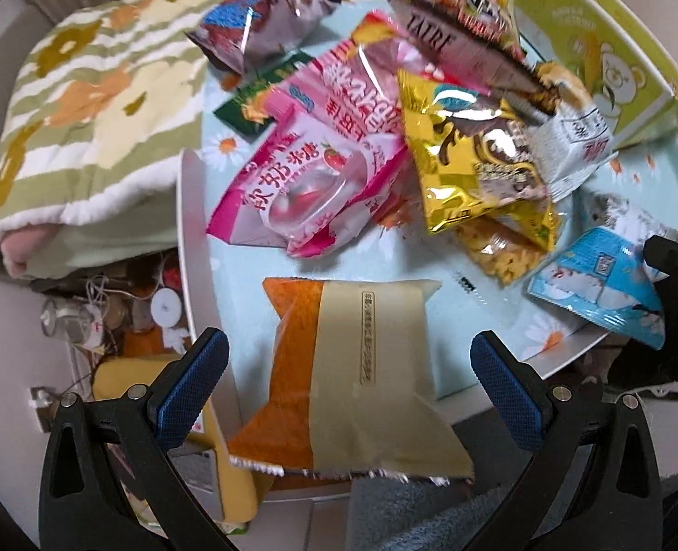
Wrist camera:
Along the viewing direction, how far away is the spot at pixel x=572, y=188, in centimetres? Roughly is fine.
15 cm
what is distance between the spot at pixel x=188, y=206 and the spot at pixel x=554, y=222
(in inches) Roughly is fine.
10 in
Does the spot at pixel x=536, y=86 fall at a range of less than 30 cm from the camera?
yes
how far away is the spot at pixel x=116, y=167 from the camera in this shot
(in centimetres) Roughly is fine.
37 cm
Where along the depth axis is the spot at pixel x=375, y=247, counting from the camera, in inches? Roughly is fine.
7 in
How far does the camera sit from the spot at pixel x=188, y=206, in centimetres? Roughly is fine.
15 cm
